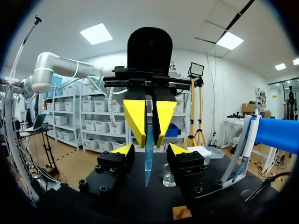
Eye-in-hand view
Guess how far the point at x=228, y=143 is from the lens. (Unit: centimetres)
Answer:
196
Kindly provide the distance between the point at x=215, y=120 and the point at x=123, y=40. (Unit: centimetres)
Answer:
305
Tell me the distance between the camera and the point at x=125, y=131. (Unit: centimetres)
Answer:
193
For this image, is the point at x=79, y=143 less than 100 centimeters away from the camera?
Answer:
no
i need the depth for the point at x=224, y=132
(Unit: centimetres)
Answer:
206
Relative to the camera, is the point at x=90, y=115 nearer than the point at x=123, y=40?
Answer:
no
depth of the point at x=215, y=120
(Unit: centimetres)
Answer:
218
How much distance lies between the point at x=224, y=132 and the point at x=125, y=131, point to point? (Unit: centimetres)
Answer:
251
